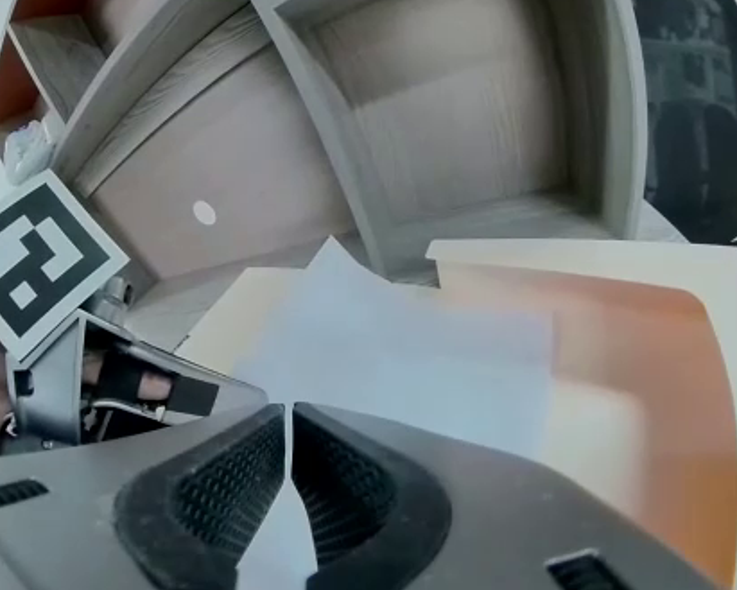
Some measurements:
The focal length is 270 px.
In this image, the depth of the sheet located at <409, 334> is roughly 236 mm.
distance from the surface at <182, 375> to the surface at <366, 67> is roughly 344 mm
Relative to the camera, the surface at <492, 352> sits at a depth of 203 mm.
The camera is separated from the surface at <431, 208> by 370 mm.
